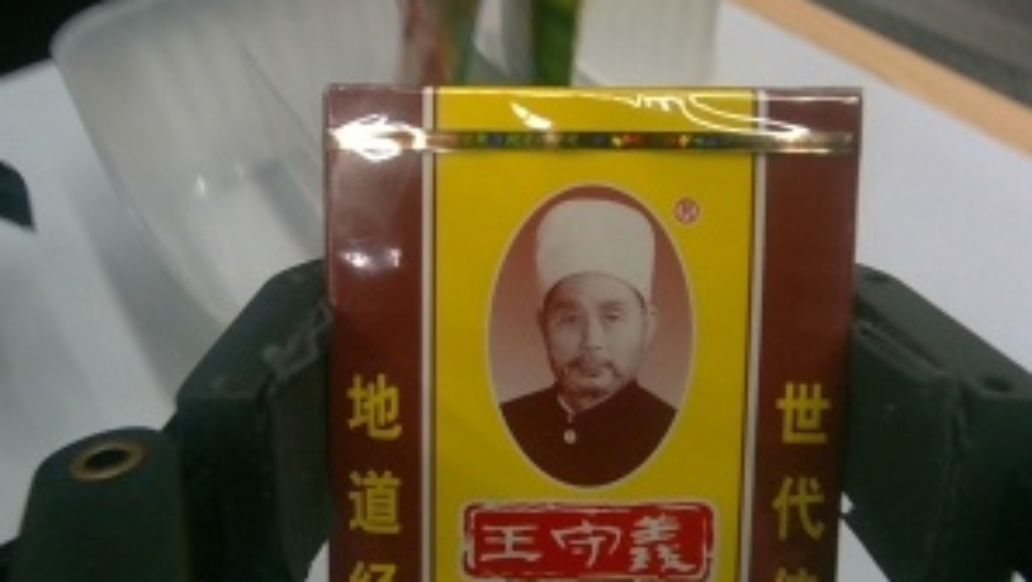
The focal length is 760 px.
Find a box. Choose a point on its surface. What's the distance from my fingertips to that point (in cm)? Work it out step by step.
Where the fingertips would meet: at (567, 310), depth ≈ 11.2 cm
Box: at (593, 237), depth ≈ 8.4 cm
Ahead = object depth - fingertip depth = 8.4 - 11.2 = -2.8 cm
Right of the fingertips ≈ 0.1 cm
Down from the fingertips ≈ -1.0 cm
Total distance = sqrt(ahead^2 + right^2 + down^2) = sqrt((-2.8)^2 + 0.1^2 + (-1.0)^2) = 3.0 cm
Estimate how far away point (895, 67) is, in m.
0.42
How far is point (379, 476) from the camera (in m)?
0.09
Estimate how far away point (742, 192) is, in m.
0.08
